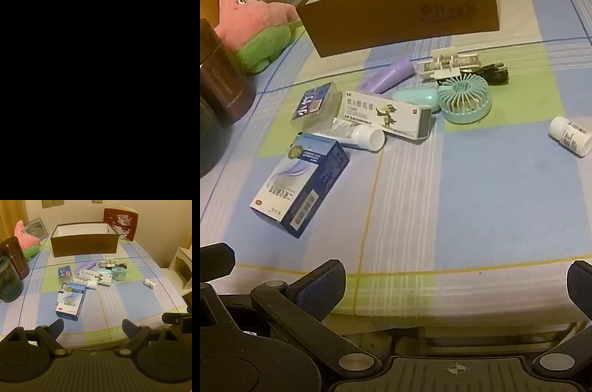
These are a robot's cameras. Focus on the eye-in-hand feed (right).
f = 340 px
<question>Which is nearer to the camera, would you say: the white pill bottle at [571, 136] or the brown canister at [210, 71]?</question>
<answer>The white pill bottle.</answer>
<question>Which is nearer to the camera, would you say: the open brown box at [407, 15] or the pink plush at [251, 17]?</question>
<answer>The open brown box.</answer>
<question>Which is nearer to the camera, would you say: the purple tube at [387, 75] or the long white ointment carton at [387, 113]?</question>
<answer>The long white ointment carton.</answer>
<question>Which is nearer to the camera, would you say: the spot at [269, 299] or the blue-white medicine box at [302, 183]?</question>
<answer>The spot at [269, 299].</answer>
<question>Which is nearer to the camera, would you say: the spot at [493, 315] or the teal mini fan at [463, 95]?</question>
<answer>The spot at [493, 315].</answer>
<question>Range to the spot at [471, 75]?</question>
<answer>40.1cm.</answer>
